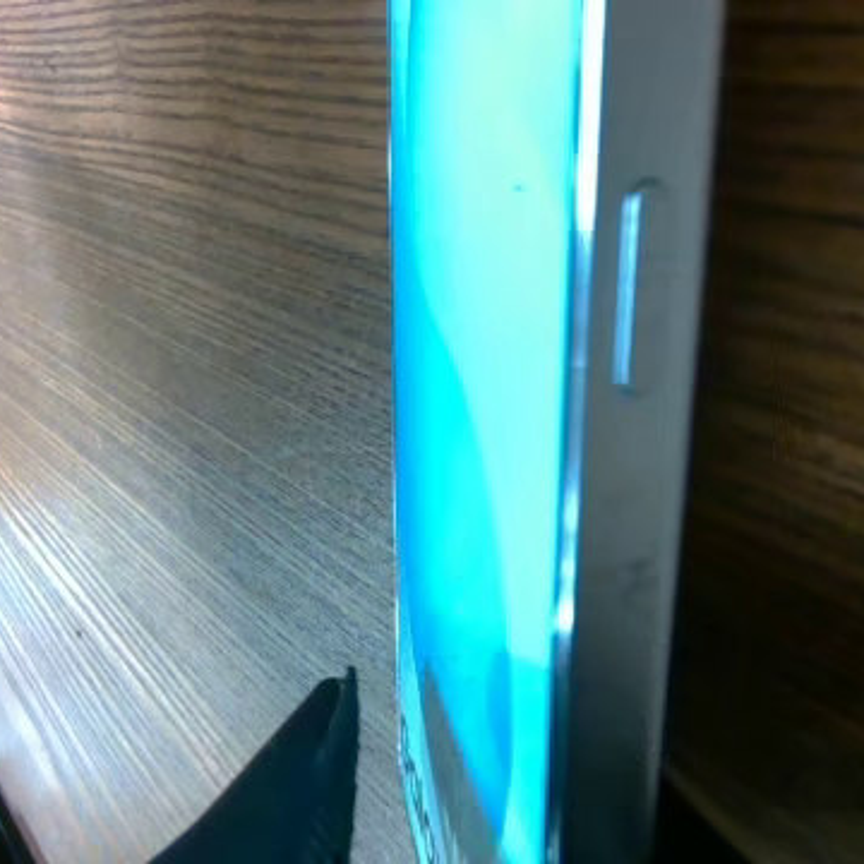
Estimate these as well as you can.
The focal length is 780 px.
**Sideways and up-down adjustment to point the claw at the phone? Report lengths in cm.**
0.8 centimetres to the right, 7.0 centimetres up

